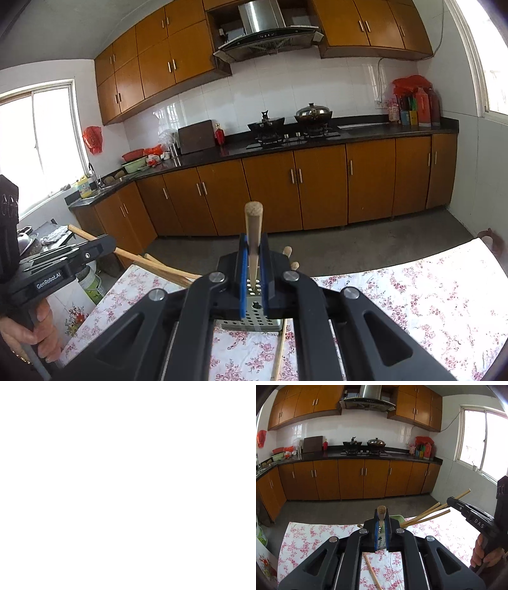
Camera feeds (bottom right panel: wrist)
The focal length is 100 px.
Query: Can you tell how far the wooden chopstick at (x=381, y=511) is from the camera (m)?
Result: 0.112 meters
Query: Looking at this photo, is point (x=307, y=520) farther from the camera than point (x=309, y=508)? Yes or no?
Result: no
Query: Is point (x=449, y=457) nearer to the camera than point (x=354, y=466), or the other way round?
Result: point (x=354, y=466)
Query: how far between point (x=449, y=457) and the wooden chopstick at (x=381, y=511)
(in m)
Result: 2.000 meters
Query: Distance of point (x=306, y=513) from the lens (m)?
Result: 1.106 meters
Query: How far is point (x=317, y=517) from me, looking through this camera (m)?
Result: 1.102 meters
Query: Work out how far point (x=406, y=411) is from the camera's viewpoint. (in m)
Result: 1.232 meters
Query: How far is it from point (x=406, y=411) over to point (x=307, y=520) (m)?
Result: 2.266 meters
